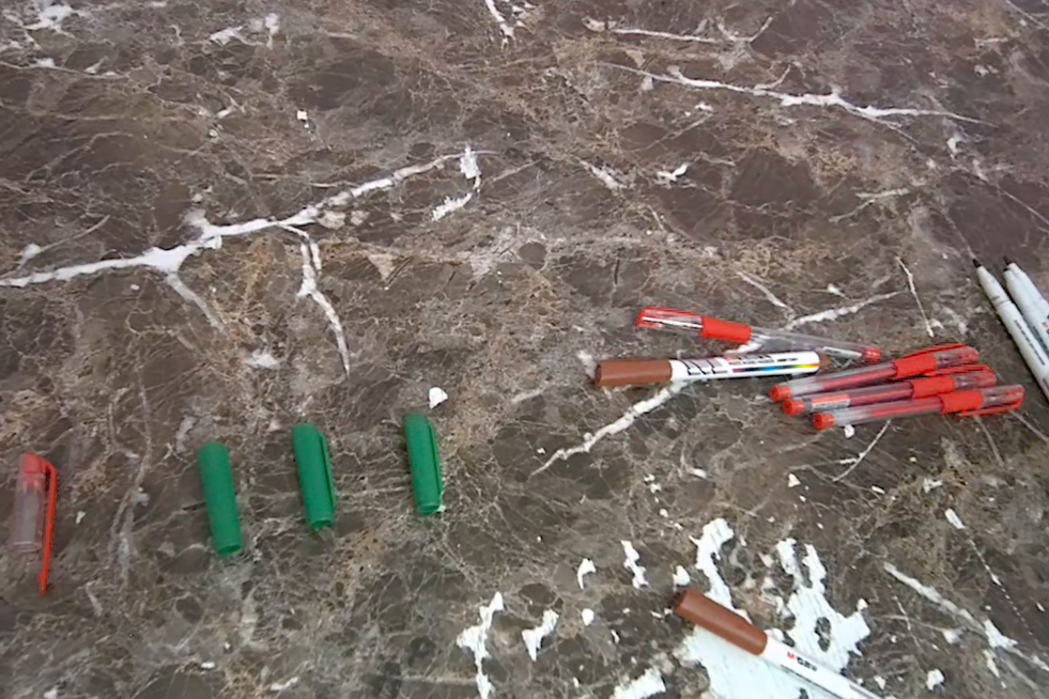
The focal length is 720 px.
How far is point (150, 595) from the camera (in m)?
0.280
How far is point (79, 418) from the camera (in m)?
0.303
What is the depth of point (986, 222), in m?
0.503
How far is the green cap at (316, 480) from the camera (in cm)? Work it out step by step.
True size: about 4.3 cm
Edge pixels: (306, 423), (325, 527)
Size in pixels = sqrt((325 - 306)^2 + (527 - 423)^2) = 106 px
Distance from the camera = focal length * true size / size in pixels = 720 * 4.3 / 106 = 29.2 cm
